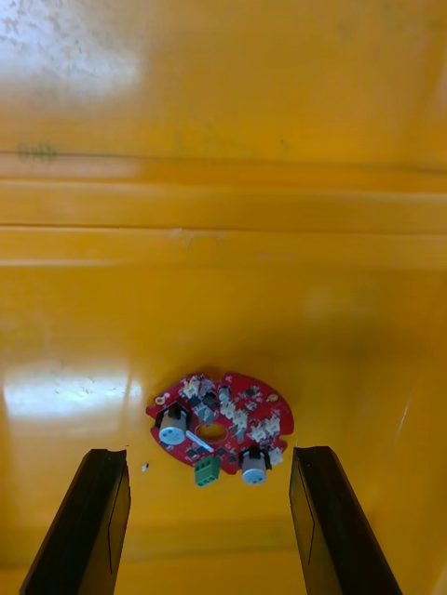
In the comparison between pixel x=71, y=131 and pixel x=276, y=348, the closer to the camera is pixel x=71, y=131.
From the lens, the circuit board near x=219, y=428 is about 0.240 meters away.
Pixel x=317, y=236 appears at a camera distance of 0.132 meters.
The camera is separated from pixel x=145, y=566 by 0.291 meters.
